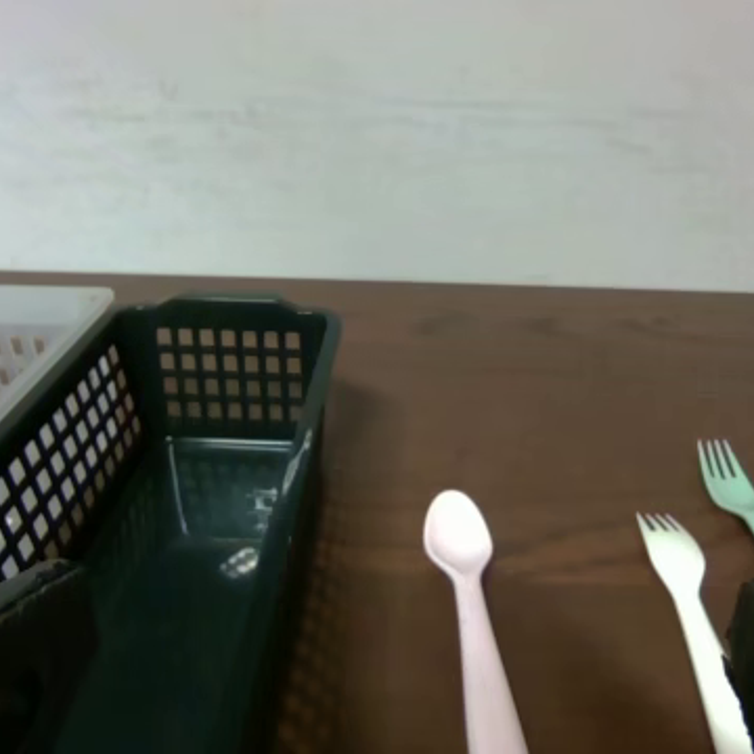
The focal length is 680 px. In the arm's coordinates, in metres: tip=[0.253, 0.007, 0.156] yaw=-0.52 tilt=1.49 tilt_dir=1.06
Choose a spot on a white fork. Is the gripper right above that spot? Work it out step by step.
White fork: pixel (671, 545)
Going straight down, the gripper lands: below the picture
Offset right in the picture ≈ 0.123 m
Offset up in the picture ≈ 0.188 m
Picture right, in the arm's axes = (cos(yaw), sin(yaw)) = (cos(-0.52), sin(-0.52)) = (0.868, -0.497)
Picture up, in the arm's axes = (-sin(yaw), cos(yaw)) = (0.497, 0.868)
Move = offset right × picture right + offset up × picture up = 0.123 × (0.868, -0.497) + 0.188 × (0.497, 0.868) = (0.200, 0.102) m
Goal = tip + move = (0.253, 0.007) + (0.200, 0.102) = (0.453, 0.109) m
Length of the move = √(0.200² + 0.102²) = 0.225 m
Lined up (within 0.02 m)? 0.225 ≥ 0.02, so no
